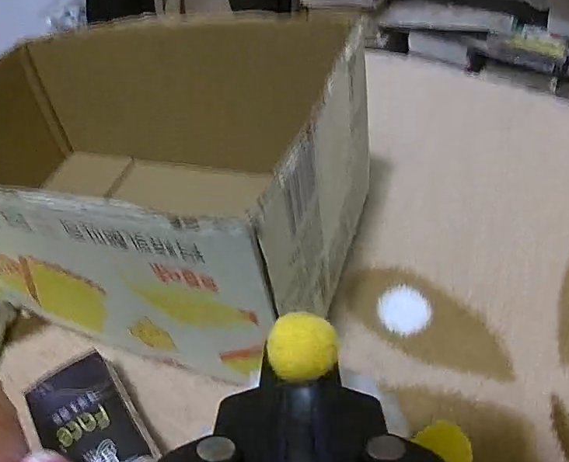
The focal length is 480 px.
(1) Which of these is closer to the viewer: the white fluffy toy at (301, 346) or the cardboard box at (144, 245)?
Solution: white fluffy toy
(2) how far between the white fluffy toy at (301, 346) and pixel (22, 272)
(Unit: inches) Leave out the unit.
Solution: 6.6
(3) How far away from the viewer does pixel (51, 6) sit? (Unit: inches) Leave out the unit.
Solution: 43.3
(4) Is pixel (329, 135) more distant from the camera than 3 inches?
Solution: yes
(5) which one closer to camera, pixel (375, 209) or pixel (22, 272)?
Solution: pixel (22, 272)
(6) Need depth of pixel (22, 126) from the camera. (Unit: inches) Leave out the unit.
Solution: 12.2
